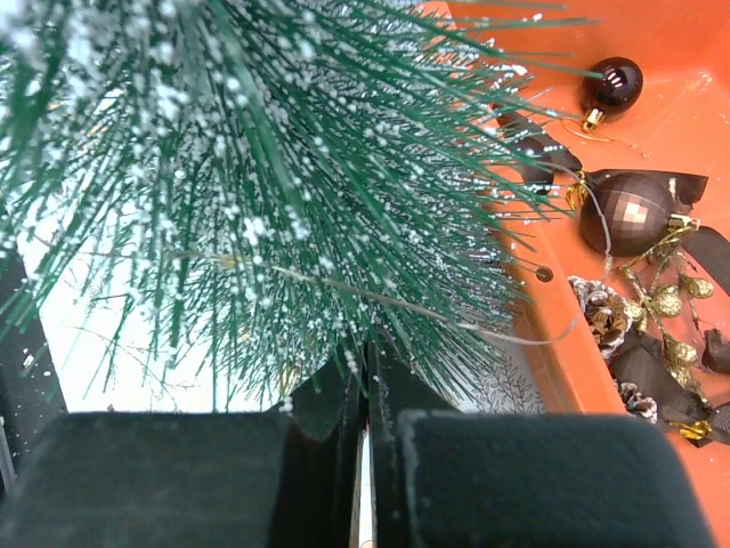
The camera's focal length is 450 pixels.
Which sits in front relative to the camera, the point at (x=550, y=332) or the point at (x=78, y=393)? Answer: point at (x=550, y=332)
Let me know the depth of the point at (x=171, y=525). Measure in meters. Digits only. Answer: 0.029
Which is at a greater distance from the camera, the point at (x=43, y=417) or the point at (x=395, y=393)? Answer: point at (x=43, y=417)
